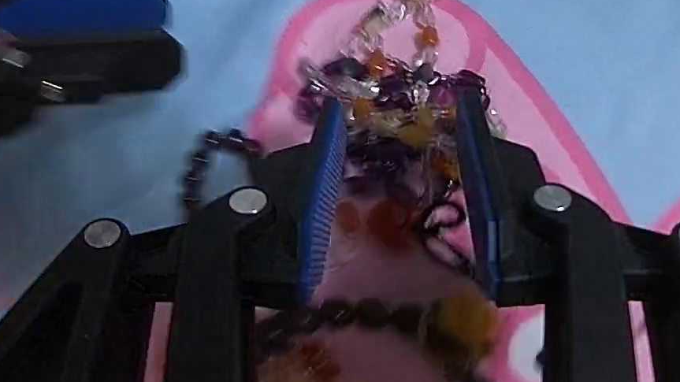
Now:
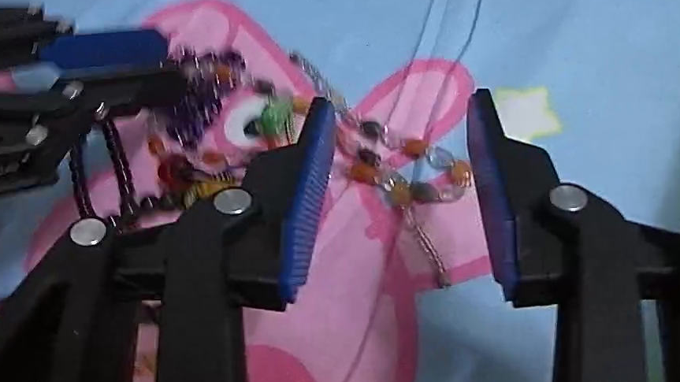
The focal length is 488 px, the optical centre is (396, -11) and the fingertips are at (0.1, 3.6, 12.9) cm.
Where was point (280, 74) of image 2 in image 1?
[550, 139]
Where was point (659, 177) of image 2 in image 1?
out of view
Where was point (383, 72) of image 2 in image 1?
out of view
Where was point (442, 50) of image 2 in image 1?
out of view
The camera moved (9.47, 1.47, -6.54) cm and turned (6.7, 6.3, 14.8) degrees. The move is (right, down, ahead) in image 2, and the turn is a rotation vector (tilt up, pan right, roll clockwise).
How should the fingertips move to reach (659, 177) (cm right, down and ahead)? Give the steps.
Same point in image 1: out of view, so can't triangulate
Depth ≈ 13.1 cm
Right of the camera ≈ 8.4 cm
Down from the camera ≈ 6.0 cm
From the fingertips = (right, down, depth) − fingertips = (8.4, 6.0, 13.1) − (0.1, 3.6, 12.9) = (8.3, 2.4, 0.2) cm
Would closing now pinch that exact spot? no
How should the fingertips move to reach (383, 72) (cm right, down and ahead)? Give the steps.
Same point in image 1: out of view, so can't triangulate
Depth ≈ 18.8 cm
Right of the camera = (x − centre x) × depth ÷ focal length = (383 − 396) × 18.8 ÷ 488 = -0.5 cm
Down from the camera = (y − centre y) × depth ÷ focal length = (72 − (-11)) × 18.8 ÷ 488 = 3.2 cm
From the fingertips = (right, down, depth) − fingertips = (-0.5, 3.2, 18.8) − (0.1, 3.6, 12.9) = (-0.6, -0.4, 5.9) cm
Would closing now pinch that exact spot? no
